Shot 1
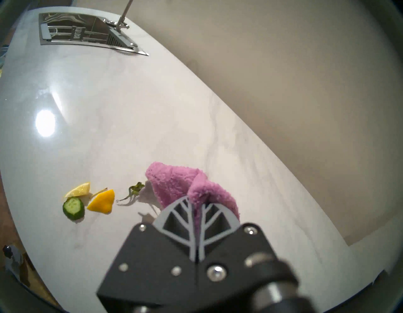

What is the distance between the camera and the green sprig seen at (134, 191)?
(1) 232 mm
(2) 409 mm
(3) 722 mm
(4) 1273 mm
(1) 232 mm
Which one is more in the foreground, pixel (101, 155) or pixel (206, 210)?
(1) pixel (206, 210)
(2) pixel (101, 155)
(1) pixel (206, 210)
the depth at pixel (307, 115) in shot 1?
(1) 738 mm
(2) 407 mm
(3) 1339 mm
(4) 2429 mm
(1) 738 mm
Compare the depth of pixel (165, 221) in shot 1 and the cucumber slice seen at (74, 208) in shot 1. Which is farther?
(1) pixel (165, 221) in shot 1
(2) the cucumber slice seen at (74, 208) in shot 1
(2) the cucumber slice seen at (74, 208) in shot 1
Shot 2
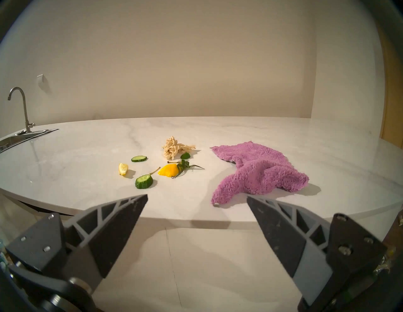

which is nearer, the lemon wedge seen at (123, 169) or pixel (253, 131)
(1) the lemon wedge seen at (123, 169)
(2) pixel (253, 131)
(1) the lemon wedge seen at (123, 169)
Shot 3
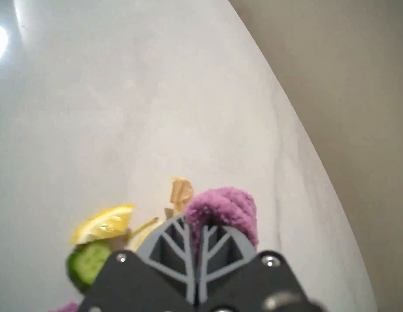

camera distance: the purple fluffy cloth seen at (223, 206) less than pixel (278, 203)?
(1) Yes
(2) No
(1) Yes
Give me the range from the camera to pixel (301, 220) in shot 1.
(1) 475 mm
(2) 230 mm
(1) 475 mm
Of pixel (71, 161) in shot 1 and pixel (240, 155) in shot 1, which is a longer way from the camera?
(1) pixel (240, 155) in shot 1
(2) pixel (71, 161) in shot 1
(1) pixel (240, 155) in shot 1
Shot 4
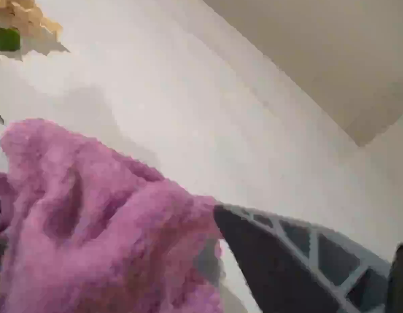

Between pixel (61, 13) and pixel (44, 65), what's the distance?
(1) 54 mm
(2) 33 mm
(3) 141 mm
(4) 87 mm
(4) 87 mm
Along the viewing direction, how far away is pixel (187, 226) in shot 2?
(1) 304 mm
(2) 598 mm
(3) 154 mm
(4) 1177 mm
(3) 154 mm
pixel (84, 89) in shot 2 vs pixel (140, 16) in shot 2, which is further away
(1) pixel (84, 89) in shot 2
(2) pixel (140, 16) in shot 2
(1) pixel (84, 89) in shot 2
